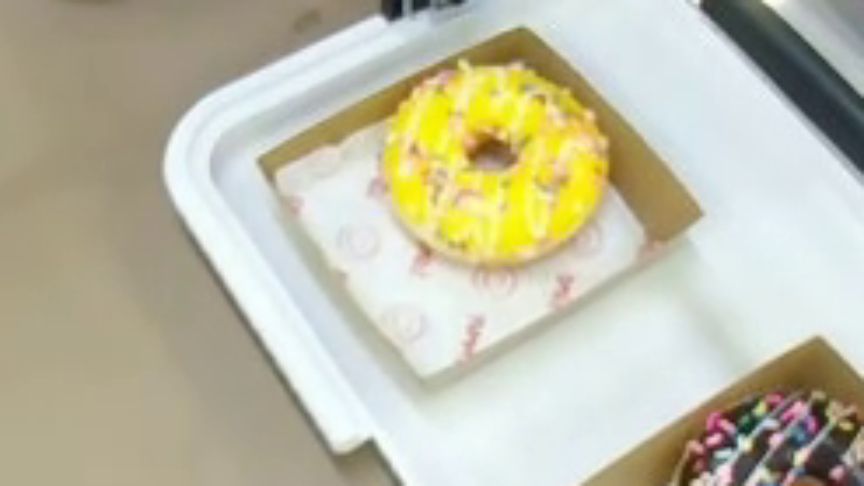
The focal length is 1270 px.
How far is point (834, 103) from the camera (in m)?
0.325
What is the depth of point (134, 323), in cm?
52.3
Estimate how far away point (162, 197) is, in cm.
55.3
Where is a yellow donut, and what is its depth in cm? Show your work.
Pixel: (494, 155)
Endpoints: (383, 164), (606, 164)
Apparent span = 606 − 383 = 223 px
Physical span ≈ 9.4 cm
Distance = focal length × physical span ÷ apparent span = 1270 × 9.4 ÷ 223 = 53.5 cm
